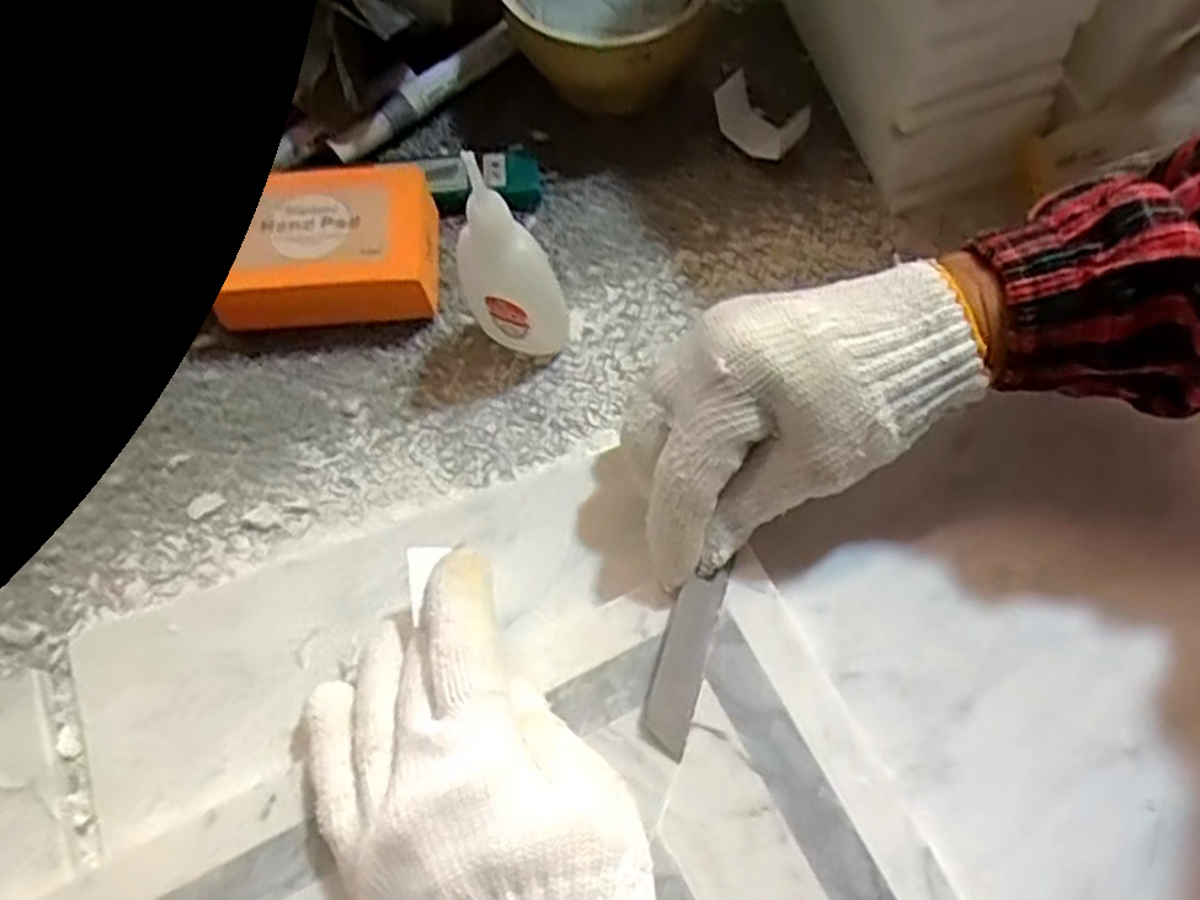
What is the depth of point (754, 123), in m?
0.409
